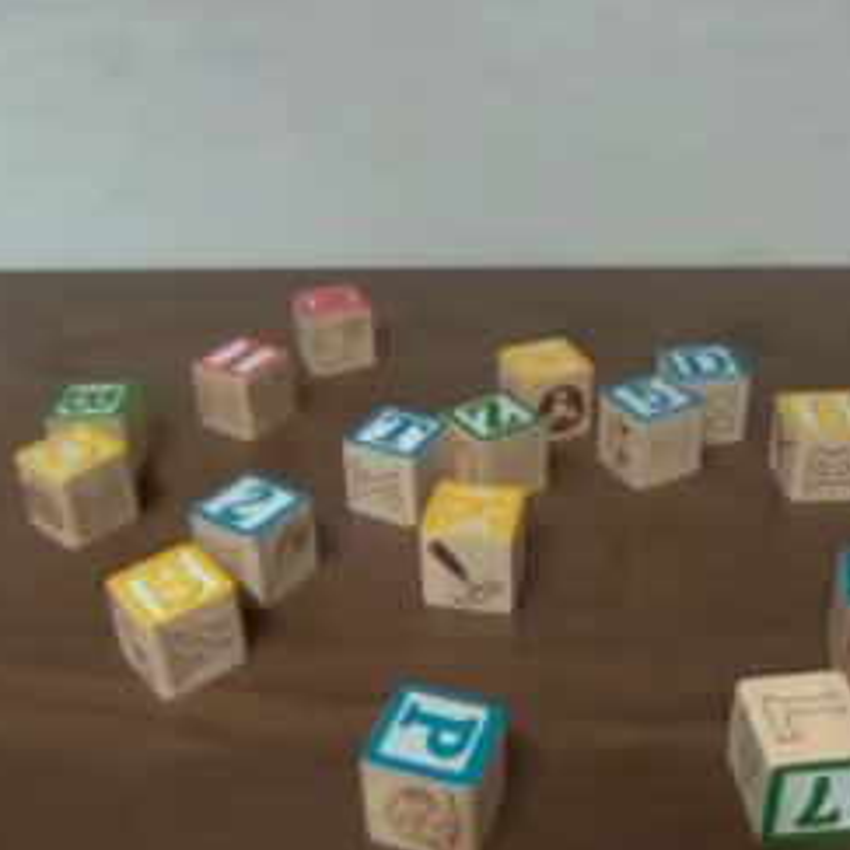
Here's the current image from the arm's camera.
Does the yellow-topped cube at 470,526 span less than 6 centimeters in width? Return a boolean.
True
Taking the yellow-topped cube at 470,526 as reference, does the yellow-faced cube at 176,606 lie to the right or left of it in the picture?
left
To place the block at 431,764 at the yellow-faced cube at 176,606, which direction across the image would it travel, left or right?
left
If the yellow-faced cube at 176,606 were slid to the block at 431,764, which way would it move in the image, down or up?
down
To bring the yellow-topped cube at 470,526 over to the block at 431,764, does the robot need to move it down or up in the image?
down
